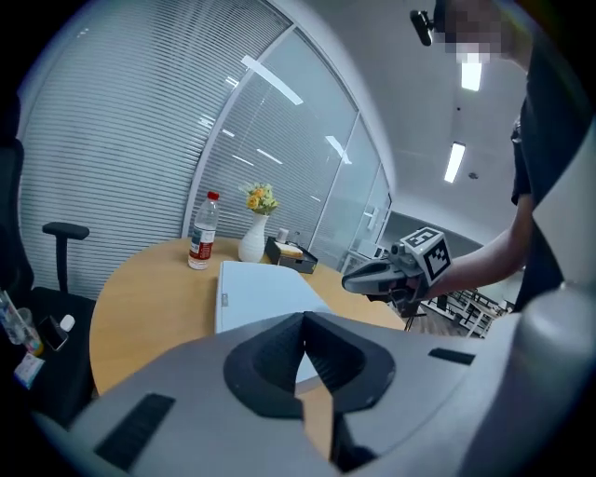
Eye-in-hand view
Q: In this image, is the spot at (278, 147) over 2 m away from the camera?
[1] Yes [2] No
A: [2]
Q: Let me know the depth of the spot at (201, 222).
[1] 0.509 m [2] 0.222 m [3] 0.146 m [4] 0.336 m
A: [4]
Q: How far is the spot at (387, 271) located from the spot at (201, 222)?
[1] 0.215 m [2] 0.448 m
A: [2]
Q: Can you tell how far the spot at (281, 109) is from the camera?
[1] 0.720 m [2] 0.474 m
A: [1]
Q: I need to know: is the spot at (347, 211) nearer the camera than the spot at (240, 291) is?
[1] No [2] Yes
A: [1]
